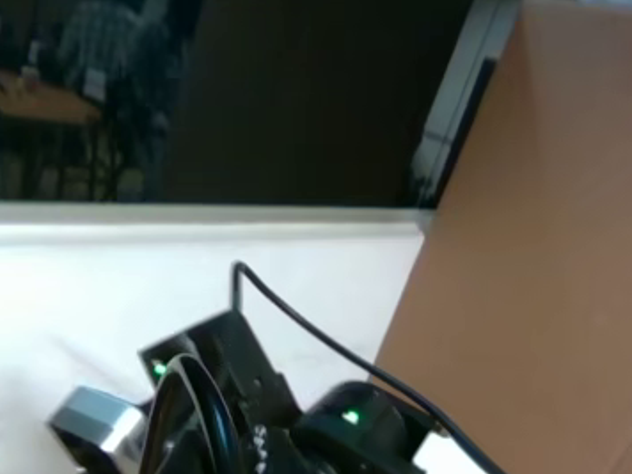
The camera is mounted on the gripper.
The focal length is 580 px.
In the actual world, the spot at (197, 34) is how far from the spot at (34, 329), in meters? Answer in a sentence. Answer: The spot at (197, 34) and the spot at (34, 329) sit about 0.390 m from each other.
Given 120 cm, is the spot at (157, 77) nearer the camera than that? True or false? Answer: True
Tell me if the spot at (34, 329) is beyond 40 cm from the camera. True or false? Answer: True
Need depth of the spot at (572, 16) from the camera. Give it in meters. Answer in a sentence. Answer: The depth of the spot at (572, 16) is 0.910 m.
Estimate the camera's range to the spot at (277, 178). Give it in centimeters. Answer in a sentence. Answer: In this image, the depth of the spot at (277, 178) is roughly 87.1 cm.
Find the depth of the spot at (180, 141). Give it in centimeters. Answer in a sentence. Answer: The distance between the lens and the spot at (180, 141) is 72.3 cm.
